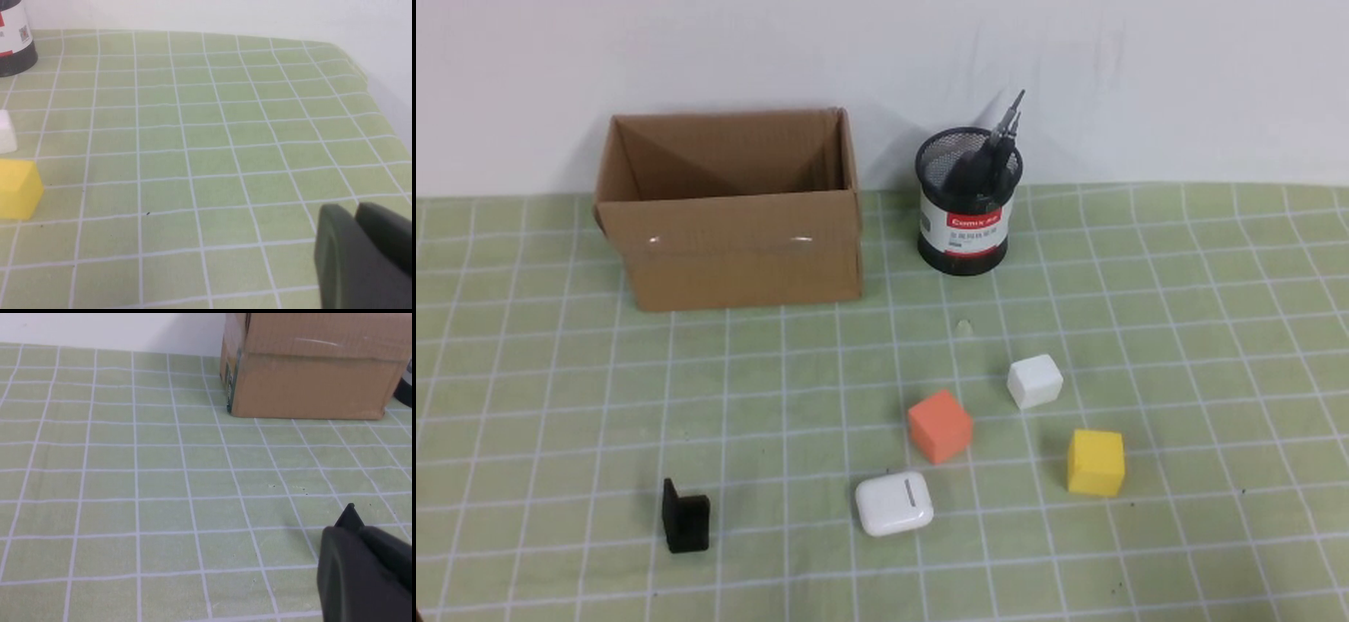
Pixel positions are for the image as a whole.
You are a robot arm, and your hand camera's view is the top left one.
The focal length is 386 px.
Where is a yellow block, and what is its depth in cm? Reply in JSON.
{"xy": [19, 189], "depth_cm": 30.3}
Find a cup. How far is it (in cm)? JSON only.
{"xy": [13, 38], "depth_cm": 46.3}
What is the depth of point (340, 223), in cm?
10.2
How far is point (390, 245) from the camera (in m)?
0.090
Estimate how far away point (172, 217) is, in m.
0.333
